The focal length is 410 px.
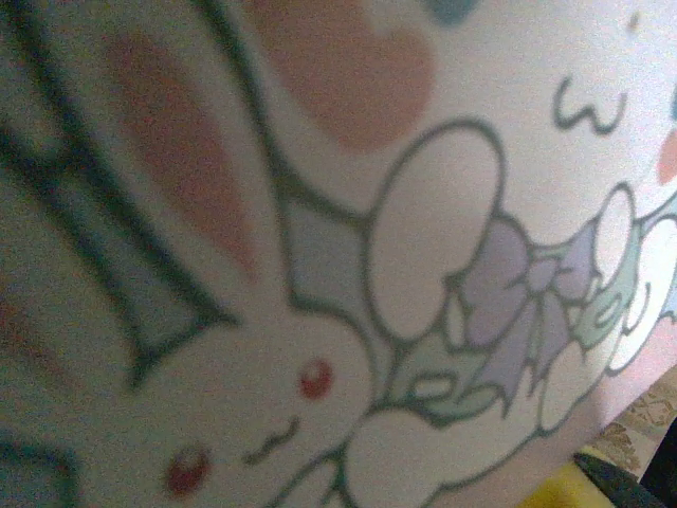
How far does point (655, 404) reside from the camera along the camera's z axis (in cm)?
49.2

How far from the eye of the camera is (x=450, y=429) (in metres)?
0.04

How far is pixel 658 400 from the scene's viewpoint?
1.609 feet

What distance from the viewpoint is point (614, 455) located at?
50.5 cm

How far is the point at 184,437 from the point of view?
1.00 inches

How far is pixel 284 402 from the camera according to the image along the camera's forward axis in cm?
2.8

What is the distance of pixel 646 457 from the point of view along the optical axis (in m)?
0.48

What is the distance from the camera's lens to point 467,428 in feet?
0.12
